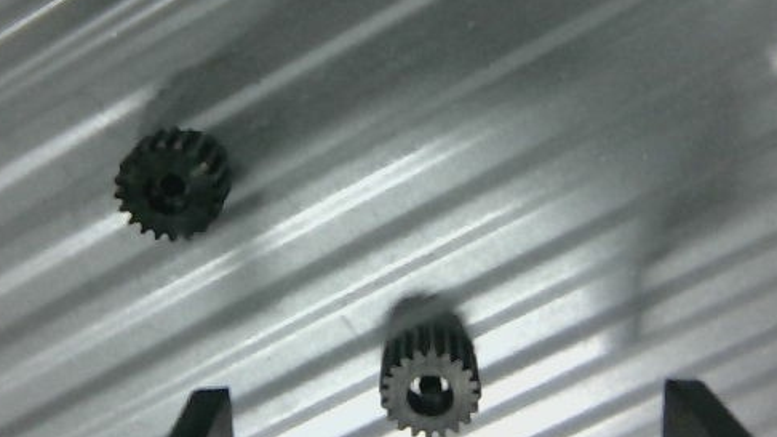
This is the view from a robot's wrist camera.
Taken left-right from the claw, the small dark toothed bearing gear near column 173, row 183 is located 2.2 inches left.
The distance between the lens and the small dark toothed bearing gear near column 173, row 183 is 5.9 inches.
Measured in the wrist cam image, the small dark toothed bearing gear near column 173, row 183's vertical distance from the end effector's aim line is 1.9 inches up.
